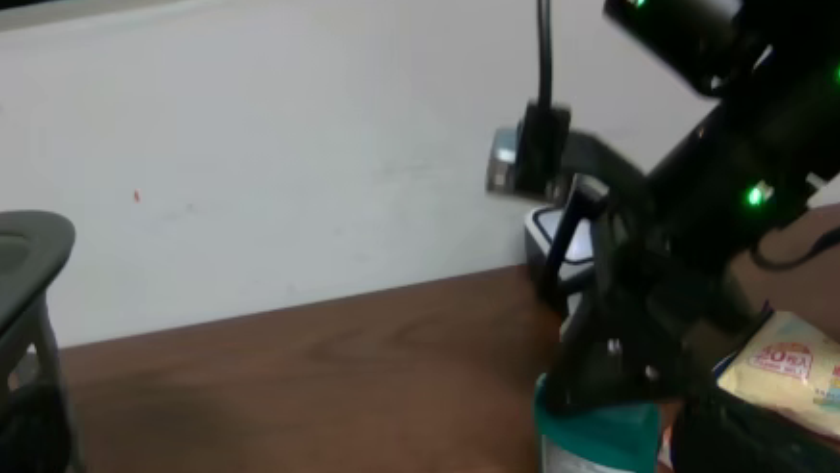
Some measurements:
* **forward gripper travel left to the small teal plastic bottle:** 17.1 cm
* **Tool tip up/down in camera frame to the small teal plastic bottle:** down
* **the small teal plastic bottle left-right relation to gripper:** right
